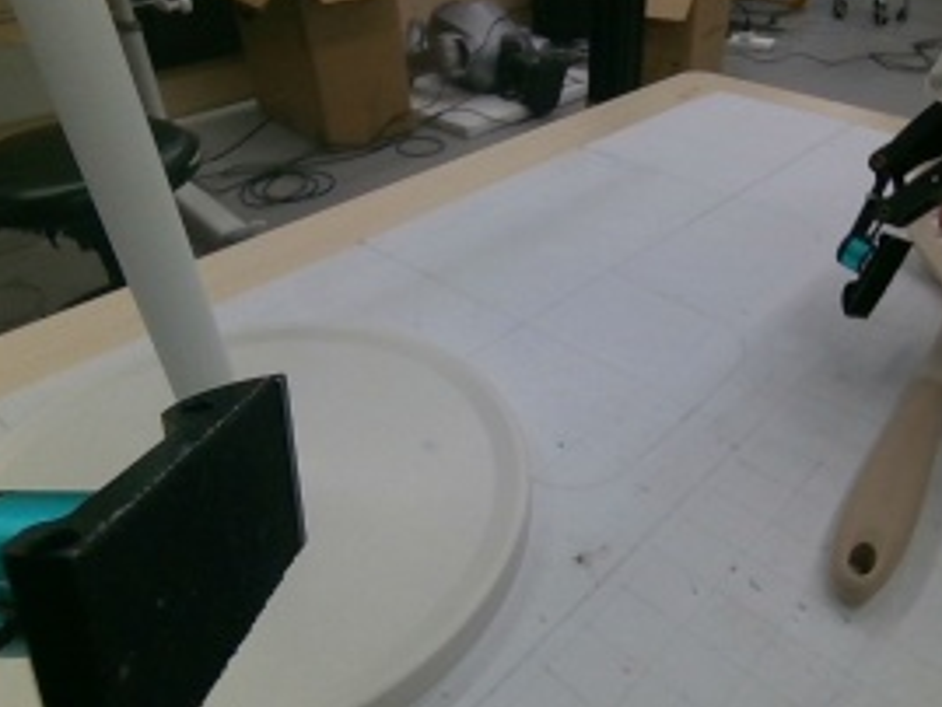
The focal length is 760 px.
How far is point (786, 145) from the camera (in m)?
0.583
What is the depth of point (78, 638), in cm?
5.6
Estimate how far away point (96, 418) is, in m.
0.301
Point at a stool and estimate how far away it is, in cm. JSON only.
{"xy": [19, 187], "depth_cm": 97.5}
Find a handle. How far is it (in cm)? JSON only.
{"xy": [880, 502], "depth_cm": 26.7}
